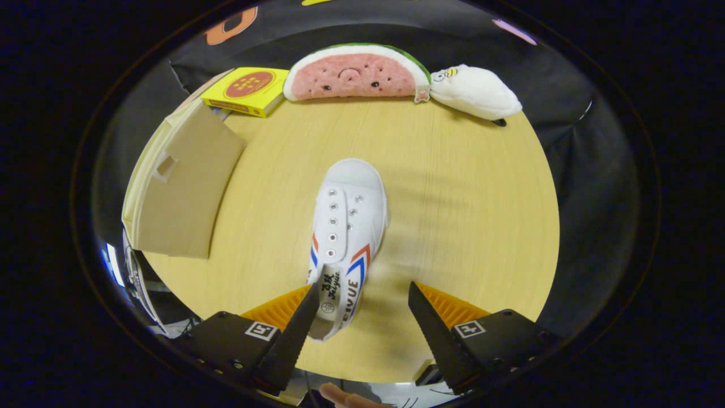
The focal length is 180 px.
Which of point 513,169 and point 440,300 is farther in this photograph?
point 513,169

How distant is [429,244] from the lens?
0.212 metres

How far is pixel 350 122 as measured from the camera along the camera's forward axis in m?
0.281

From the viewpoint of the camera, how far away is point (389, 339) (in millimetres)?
168

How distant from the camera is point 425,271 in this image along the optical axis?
0.200 m

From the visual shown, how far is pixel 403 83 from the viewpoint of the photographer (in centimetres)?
24.3

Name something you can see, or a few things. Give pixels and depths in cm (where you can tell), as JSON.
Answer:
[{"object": "yellow flat box", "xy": [246, 91]}, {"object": "beige cardboard storage box", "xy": [179, 189]}, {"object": "white canvas shoe", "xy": [350, 227]}, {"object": "table", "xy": [453, 227], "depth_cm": 21.9}, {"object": "watermelon plush", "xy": [355, 74], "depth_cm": 22.5}]

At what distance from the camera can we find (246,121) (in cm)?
29.8

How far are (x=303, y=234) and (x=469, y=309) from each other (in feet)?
0.660

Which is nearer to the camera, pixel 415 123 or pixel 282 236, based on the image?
pixel 282 236

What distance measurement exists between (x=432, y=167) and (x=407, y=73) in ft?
0.665

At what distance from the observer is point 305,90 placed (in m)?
0.251

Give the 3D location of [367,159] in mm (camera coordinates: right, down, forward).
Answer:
(0, -81, 256)

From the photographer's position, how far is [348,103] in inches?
11.68

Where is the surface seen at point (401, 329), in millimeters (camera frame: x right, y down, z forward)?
(41, 171, 173)

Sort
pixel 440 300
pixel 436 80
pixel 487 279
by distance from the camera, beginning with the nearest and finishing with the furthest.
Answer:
1. pixel 440 300
2. pixel 487 279
3. pixel 436 80

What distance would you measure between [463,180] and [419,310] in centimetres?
21.6

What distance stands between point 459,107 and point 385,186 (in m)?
0.236
